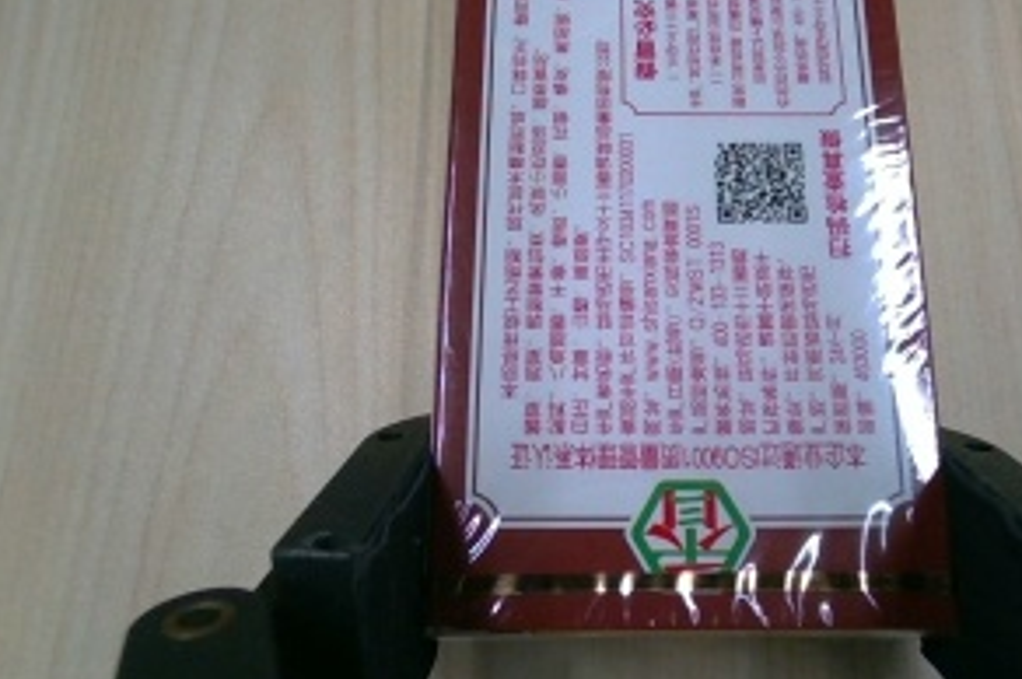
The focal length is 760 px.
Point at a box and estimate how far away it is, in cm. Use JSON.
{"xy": [687, 425], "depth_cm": 7.8}
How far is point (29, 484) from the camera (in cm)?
10.6
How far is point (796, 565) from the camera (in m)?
0.076
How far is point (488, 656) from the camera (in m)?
0.101
